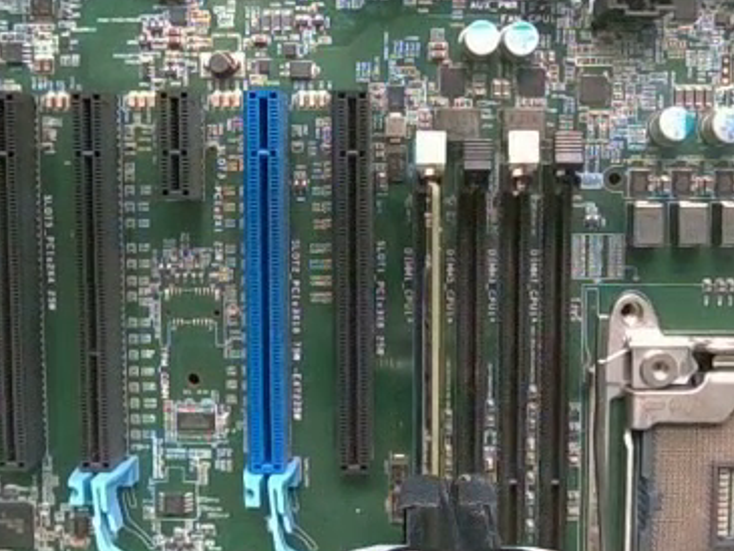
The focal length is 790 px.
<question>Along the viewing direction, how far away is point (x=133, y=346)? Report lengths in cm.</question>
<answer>Roughly 19.9 cm.</answer>
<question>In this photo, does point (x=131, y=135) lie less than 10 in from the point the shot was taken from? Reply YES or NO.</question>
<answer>YES.</answer>
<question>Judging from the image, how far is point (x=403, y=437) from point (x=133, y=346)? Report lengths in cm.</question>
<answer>Roughly 7.0 cm.</answer>
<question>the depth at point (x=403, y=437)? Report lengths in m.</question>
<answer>Roughly 0.197 m.</answer>
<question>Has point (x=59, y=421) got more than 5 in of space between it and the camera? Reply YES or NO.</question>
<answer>YES.</answer>
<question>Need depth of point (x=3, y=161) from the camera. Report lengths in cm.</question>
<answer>Roughly 18.8 cm.</answer>
